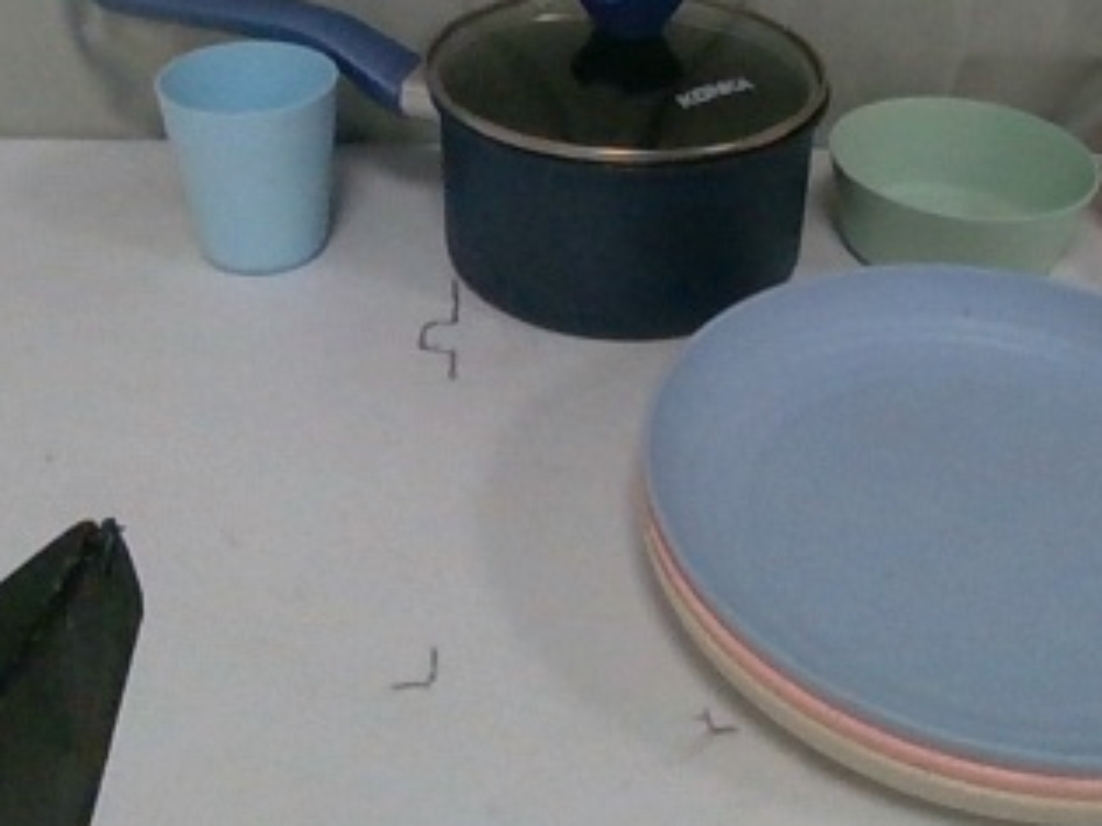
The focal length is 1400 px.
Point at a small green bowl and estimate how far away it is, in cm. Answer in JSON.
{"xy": [974, 183], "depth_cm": 66.8}
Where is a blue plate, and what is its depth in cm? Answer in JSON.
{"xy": [995, 509], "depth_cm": 47.0}
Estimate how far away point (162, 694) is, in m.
0.414
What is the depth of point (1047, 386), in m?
0.514
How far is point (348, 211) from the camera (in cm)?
66.2
